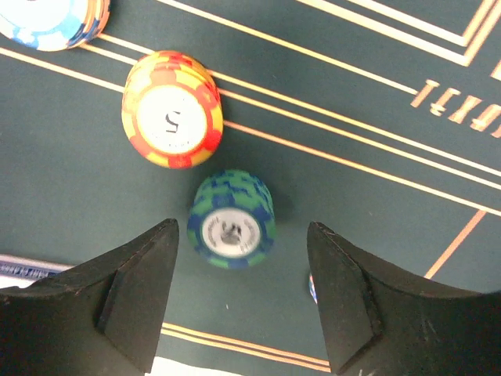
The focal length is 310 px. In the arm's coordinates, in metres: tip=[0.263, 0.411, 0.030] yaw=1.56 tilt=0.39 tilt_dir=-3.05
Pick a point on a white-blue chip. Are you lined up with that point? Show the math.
White-blue chip: at (44, 25)
Going straight down, the gripper lands at: (242, 225)
Offset right in the image ≈ -0.068 m
Offset up in the image ≈ 0.086 m
Image right, in the arm's axes = (cos(yaw), sin(yaw)) = (cos(1.56), sin(1.56)) = (0.011, 1.000)
Image up, in the arm's axes = (-sin(yaw), cos(yaw)) = (-1.000, 0.011)
Move = offset right × image right + offset up × image up = -0.068 × (0.011, 1.000) + 0.086 × (-1.000, 0.011) = (-0.087, -0.067) m
Target = tip + move = (0.263, 0.411) + (-0.087, -0.067) = (0.176, 0.344) m
Length of the move = √((-0.087)² + (-0.067)²) = 0.110 m
Lined up (within 0.02 m)? 0.110 ≥ 0.02, so no
